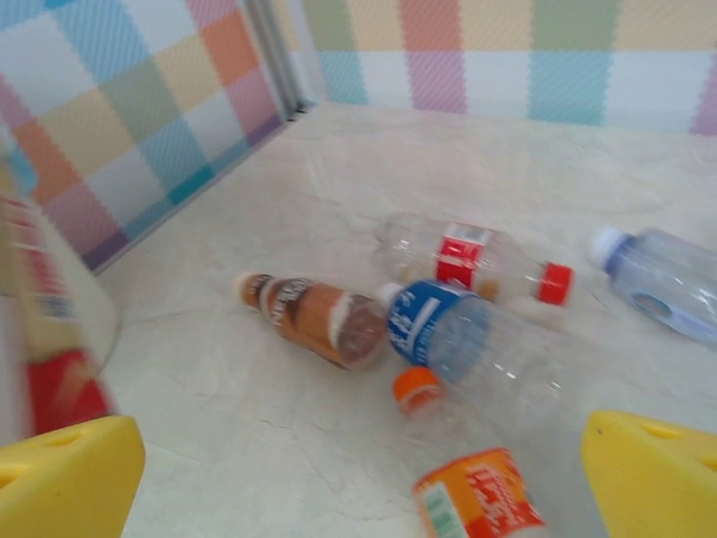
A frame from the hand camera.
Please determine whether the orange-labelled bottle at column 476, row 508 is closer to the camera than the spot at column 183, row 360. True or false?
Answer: True
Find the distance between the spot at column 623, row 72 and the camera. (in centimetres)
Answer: Seen from the camera, the spot at column 623, row 72 lies at a depth of 46.8 cm.
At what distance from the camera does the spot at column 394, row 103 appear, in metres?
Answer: The distance from the camera to the spot at column 394, row 103 is 0.681 m.
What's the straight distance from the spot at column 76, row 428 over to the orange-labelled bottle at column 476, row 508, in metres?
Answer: Going straight from the spot at column 76, row 428 to the orange-labelled bottle at column 476, row 508 covers 0.192 m.
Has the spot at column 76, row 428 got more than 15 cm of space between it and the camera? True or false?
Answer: False
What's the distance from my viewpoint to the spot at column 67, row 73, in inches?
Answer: From the lens, the spot at column 67, row 73 is about 21.2 in away.
